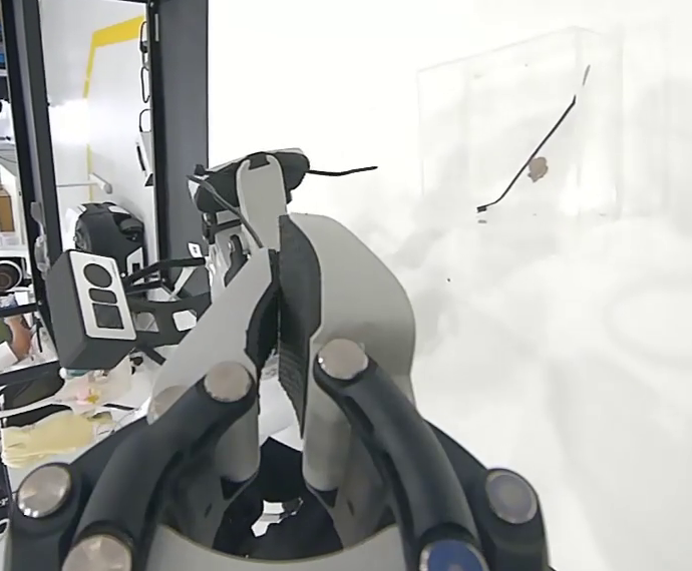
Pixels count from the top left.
delta depth pixel (64,103) vs pixel (298,337)? (Unit: meters) 3.435 m
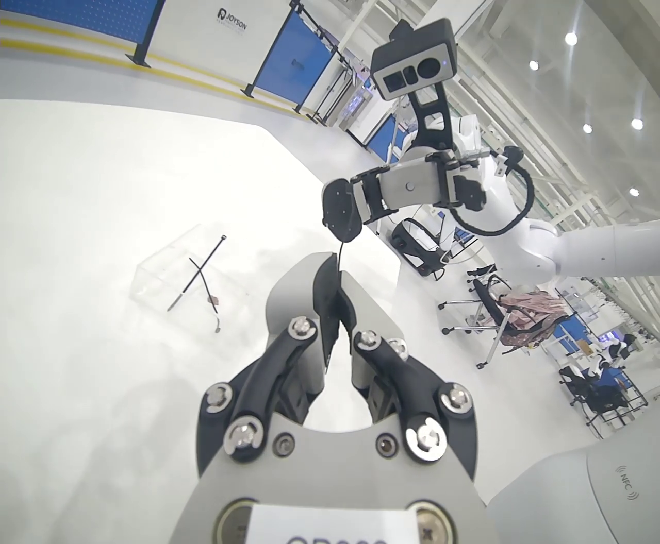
delta depth pixel (333,70) vs pixel (257,285)? (Unit: meters) 3.425 m
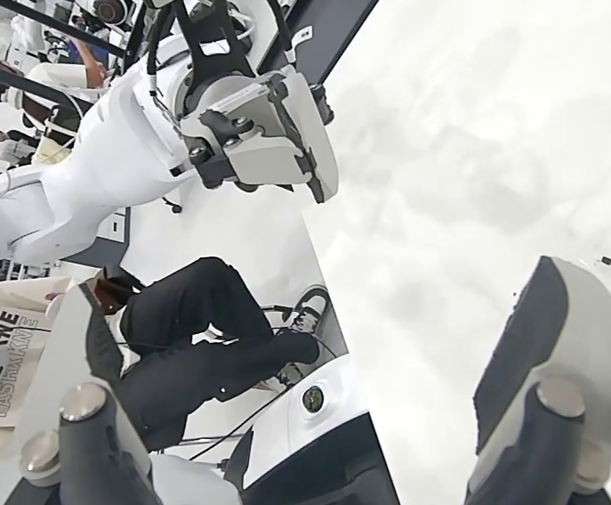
delta depth pixel (601,63) vs pixel (578,313)? (Unit: meters) 0.174 m
